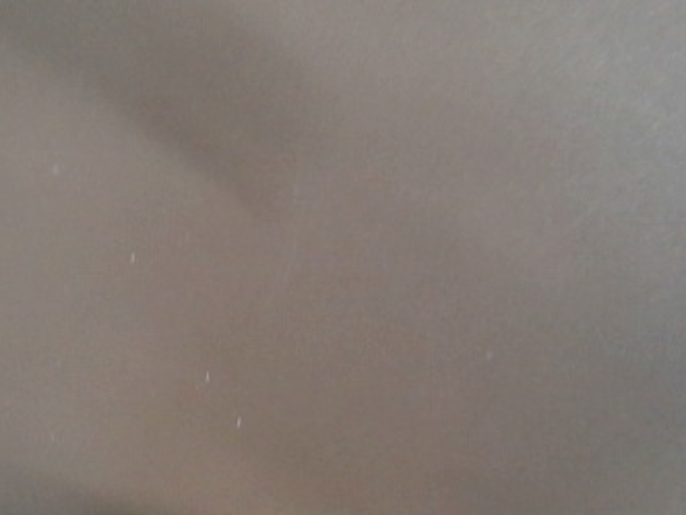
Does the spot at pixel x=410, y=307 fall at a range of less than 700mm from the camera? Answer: yes
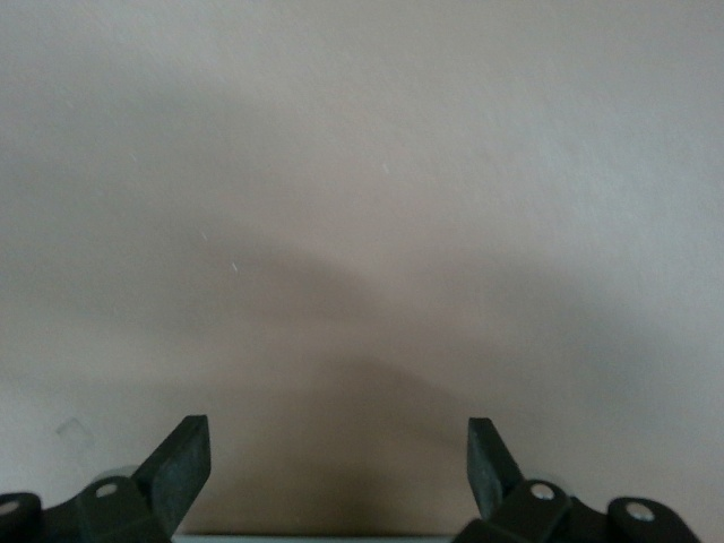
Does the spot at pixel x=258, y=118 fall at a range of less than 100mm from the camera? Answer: no
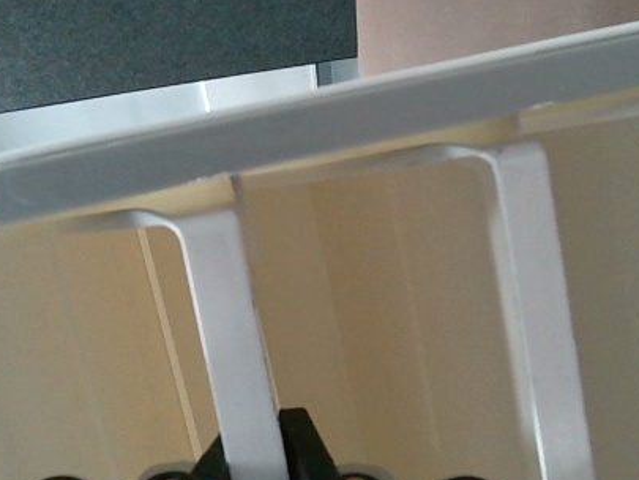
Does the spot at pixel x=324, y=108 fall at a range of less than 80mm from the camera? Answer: no
